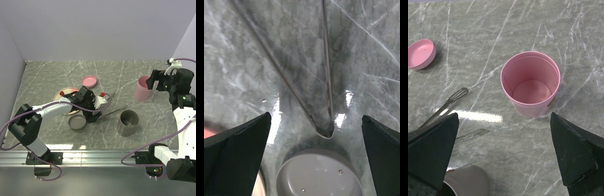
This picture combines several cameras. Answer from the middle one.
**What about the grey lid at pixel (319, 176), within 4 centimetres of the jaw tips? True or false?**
false

